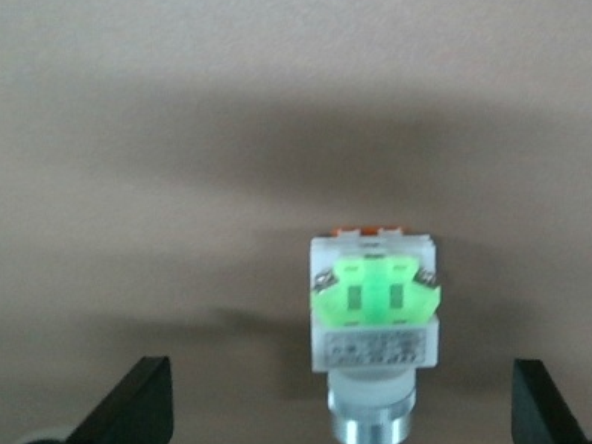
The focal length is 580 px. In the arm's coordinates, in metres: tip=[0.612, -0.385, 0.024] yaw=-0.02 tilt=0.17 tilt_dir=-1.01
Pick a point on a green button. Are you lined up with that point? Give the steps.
Green button: pixel (373, 325)
Spot straight below the gripper: (343, 364)
Gap right in the image ~ 0.009 m
Gap up in the image ~ 0.011 m
Image right, in the arm's axes = (cos(yaw), sin(yaw)) = (cos(-0.02), sin(-0.02)) = (1.000, -0.020)
Image up, in the arm's axes = (-sin(yaw), cos(yaw)) = (0.020, 1.000)
Move = gap right * image right + gap up * image up = 0.009 * (1.000, -0.020) + 0.011 * (0.020, 1.000) = (0.009, 0.011) m
Target = tip + move = (0.612, -0.385) + (0.009, 0.011) = (0.621, -0.374) m
Length of the move = sqrt(0.009**2 + 0.011**2) = 0.014 m
Lined up (within 0.02 m)? 0.014 < 0.02, so yes
